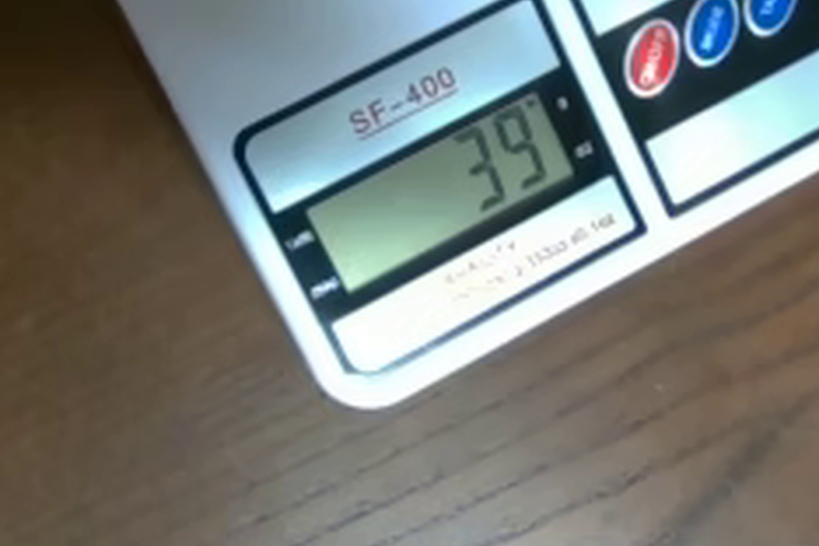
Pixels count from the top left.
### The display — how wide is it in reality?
0.018 m

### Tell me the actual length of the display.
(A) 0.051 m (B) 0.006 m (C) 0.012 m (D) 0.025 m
A

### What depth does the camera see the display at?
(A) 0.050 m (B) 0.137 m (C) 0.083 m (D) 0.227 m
D

